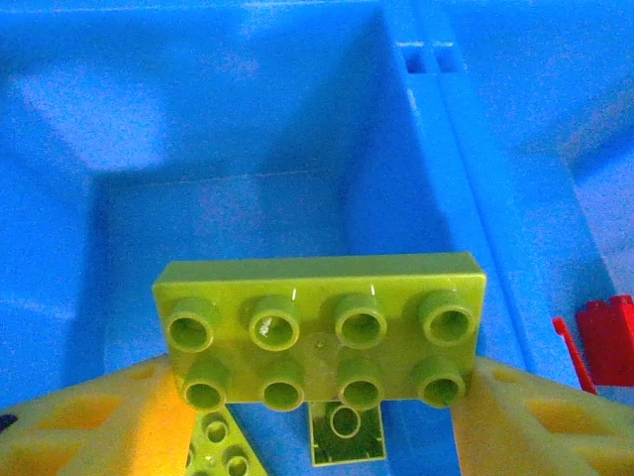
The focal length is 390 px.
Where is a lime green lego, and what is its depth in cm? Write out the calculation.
Position in the image: (360, 331)
Endpoints: (166, 339), (478, 329)
Apparent size = √((478 - 166)² + (339 - 329)²) = 312 px
Actual size ≈ 6.0 cm
Distance = focal length × actual size / apparent size = 390 × 6.0 / 312 = 7.5 cm
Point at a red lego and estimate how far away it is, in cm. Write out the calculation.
Position in the image: (606, 326)
Endpoints: (605, 302), (605, 384)
Apparent size = 384 - 302 = 82 px
Actual size ≈ 4.1 cm
Distance = focal length × actual size / apparent size = 390 × 4.1 / 82 = 19.5 cm
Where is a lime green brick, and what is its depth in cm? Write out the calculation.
Position in the image: (347, 435)
Endpoints: (310, 434), (383, 430)
Apparent size = √((383 - 310)² + (434 - 430)²) = 73 px
Actual size ≈ 3.2 cm
Distance = focal length × actual size / apparent size = 390 × 3.2 / 73 = 17.1 cm
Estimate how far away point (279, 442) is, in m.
0.18
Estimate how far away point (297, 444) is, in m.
0.18
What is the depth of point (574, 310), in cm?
21.0
